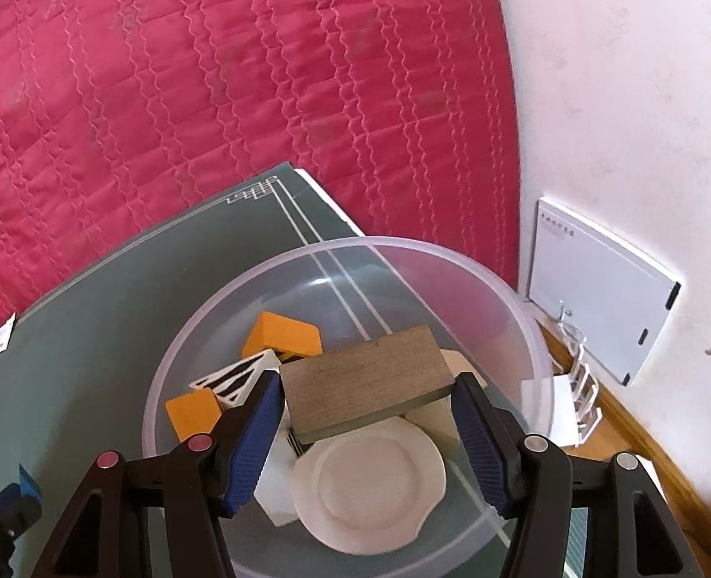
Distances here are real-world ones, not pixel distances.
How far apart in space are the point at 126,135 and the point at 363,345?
0.522m

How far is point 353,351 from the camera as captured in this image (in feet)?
0.402

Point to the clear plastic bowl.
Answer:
(507, 312)

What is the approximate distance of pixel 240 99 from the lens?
438mm

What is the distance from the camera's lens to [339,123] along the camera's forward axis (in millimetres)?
512

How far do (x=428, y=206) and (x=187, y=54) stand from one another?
523mm

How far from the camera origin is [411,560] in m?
0.090

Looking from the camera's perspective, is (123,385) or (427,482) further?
(123,385)

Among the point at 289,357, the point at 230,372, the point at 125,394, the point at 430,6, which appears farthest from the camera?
the point at 430,6

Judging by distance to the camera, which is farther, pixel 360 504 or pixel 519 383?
pixel 519 383

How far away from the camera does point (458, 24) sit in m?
0.462

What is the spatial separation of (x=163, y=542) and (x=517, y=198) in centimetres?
88.4

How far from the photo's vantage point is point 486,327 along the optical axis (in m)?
0.186

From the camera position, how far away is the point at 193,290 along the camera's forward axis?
310mm

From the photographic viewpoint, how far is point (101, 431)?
196 millimetres

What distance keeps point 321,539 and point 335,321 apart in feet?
0.487

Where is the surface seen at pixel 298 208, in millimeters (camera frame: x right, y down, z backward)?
(-67, -94, -385)

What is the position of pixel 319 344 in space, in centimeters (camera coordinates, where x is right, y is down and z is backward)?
(-2.4, 3.6, -21.8)
